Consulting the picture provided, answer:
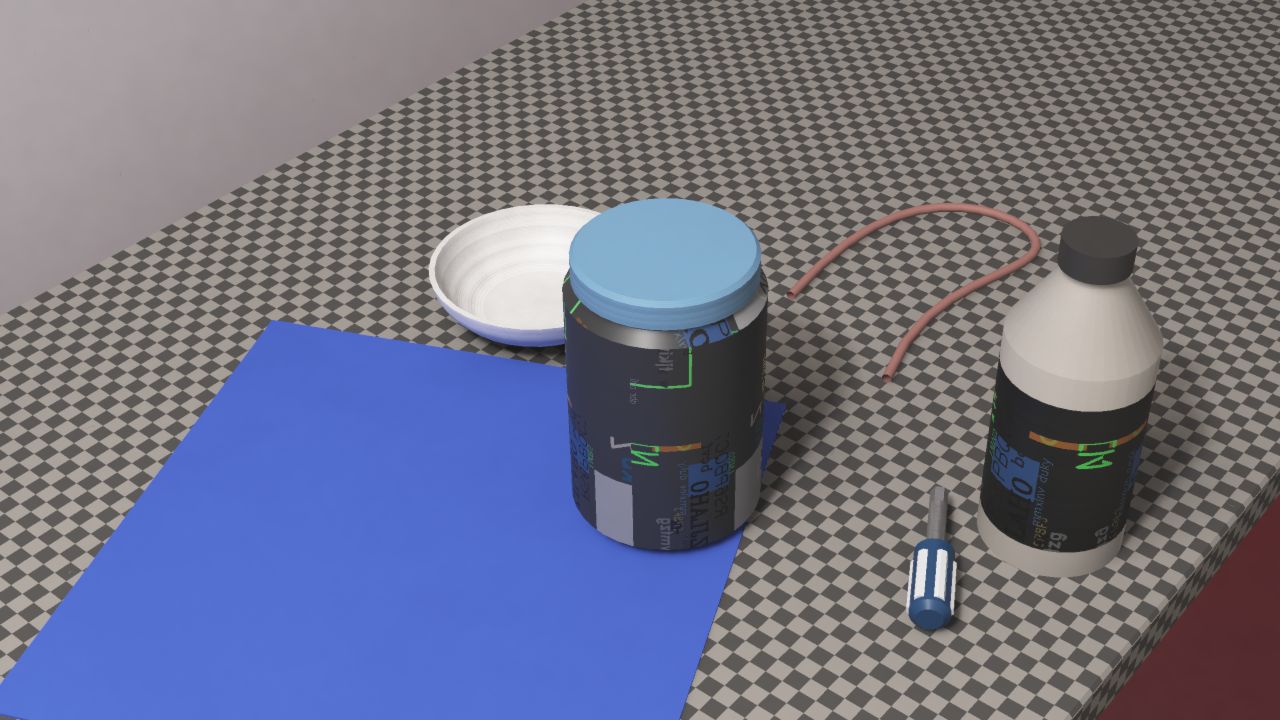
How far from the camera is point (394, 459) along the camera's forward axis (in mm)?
840

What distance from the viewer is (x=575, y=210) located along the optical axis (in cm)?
95.6

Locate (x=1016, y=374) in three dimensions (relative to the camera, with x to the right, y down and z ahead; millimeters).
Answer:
(155, 6, 727)

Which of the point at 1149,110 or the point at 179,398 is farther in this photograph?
the point at 1149,110

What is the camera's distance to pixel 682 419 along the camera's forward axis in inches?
28.94

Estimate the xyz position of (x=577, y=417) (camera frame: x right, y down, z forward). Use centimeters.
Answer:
(-2.7, 2.5, 76.4)

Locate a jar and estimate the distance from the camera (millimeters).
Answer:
[665,372], 719 millimeters

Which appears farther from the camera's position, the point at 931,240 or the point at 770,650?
the point at 931,240

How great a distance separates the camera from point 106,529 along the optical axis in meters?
0.806

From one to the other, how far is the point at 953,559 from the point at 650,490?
13.5 centimetres

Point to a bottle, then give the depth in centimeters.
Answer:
[1070, 408], 71.7 centimeters

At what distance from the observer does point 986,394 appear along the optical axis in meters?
0.875

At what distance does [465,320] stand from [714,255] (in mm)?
195

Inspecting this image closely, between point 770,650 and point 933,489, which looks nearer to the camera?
point 770,650

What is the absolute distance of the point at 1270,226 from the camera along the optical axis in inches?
38.98

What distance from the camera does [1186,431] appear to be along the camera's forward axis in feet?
2.791

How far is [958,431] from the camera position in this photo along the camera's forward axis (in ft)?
2.799

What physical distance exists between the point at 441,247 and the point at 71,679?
30.4 centimetres

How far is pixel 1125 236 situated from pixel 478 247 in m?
0.374
